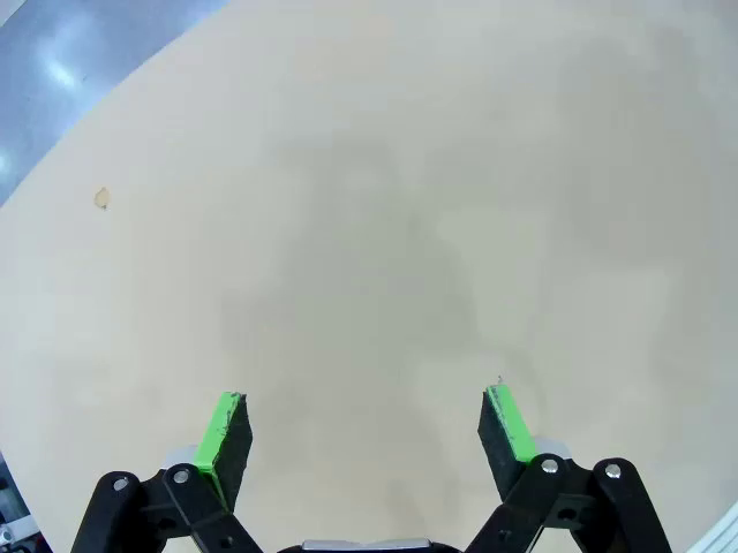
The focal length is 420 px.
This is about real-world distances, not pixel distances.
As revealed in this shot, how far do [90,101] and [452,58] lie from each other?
5.848 ft

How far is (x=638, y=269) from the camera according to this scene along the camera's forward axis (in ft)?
0.796

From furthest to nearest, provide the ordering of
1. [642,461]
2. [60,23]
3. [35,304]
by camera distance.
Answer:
[60,23], [35,304], [642,461]

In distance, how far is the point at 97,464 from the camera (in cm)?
26.6

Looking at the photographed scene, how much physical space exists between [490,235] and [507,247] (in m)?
0.013

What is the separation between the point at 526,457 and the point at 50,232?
0.391 metres

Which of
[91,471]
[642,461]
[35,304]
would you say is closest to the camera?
[642,461]

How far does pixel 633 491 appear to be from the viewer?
85 mm

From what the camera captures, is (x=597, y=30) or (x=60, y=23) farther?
(x=60, y=23)

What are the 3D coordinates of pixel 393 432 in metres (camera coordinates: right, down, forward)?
(0.016, 0.093, 0.248)

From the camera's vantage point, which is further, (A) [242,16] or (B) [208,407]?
(A) [242,16]

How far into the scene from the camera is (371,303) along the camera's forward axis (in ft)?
0.849

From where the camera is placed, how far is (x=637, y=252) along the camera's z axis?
0.800 ft

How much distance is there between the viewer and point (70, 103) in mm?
1413

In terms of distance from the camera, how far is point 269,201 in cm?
27.4

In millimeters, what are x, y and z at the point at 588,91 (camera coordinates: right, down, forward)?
(166, -144, 261)

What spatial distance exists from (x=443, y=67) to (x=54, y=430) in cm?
43.2

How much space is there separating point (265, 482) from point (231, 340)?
0.098 meters

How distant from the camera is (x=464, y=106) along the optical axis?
0.881 feet

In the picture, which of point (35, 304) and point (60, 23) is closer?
point (35, 304)

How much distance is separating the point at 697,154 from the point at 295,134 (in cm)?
31.2

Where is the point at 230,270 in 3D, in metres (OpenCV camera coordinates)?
(-0.092, -0.009, 0.271)

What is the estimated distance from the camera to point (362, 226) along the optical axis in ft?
0.870
